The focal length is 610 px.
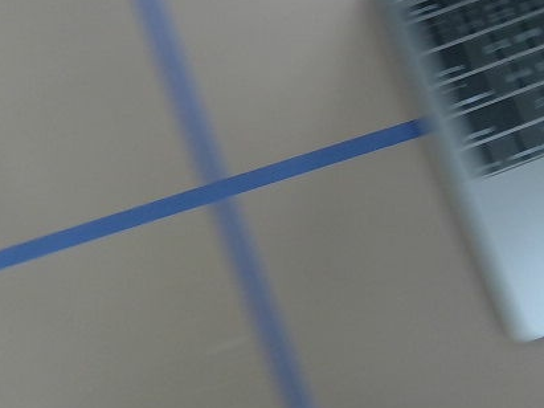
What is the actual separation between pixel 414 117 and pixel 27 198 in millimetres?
216

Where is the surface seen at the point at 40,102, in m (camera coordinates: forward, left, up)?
(0.332, 0.125, 0.055)

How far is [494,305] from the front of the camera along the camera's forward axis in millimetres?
341

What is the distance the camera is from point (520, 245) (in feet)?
1.107

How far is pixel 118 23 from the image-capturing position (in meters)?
0.335

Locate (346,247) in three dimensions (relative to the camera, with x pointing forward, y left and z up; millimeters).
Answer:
(339, -41, -24)

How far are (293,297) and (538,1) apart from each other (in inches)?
8.30

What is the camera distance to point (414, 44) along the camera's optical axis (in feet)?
1.105

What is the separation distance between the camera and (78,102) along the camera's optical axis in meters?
0.333

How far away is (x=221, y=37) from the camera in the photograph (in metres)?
0.338

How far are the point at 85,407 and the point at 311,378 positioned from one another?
12.4 cm

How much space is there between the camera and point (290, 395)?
0.335m

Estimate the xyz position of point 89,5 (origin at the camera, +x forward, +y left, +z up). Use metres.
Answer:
(0.335, 0.099, 0.107)

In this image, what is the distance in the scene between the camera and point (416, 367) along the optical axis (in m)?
0.339

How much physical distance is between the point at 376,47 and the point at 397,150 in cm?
5.8

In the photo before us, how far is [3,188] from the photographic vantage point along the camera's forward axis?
1.082 ft

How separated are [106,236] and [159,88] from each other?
0.086 metres

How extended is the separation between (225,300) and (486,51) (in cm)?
19.7
